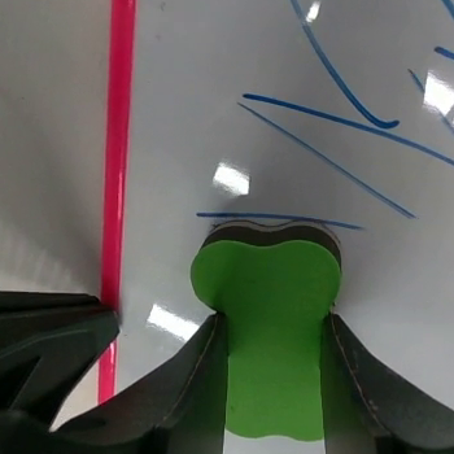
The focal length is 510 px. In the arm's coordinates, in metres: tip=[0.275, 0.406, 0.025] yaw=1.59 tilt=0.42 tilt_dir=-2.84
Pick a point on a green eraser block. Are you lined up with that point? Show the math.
Green eraser block: at (266, 306)
Where the gripper would land: (274, 327)
Gap right in the picture ≈ -0.002 m
Gap up in the picture ≈ 0.009 m
Picture right, in the arm's axes = (cos(yaw), sin(yaw)) = (cos(1.59), sin(1.59)) = (-0.019, 1.000)
Picture up, in the arm's axes = (-sin(yaw), cos(yaw)) = (-1.000, -0.019)
Move = gap right * picture right + gap up * picture up = -0.002 * (-0.019, 1.000) + 0.009 * (-1.000, -0.019) = (-0.009, -0.002) m
Goal = tip + move = (0.275, 0.406) + (-0.009, -0.002) = (0.266, 0.404) m
Distance to move = sqrt((-0.009)^2 + (-0.002)^2) = 0.009 m
Lined up (within 0.02 m)? 0.009 < 0.02, so yes
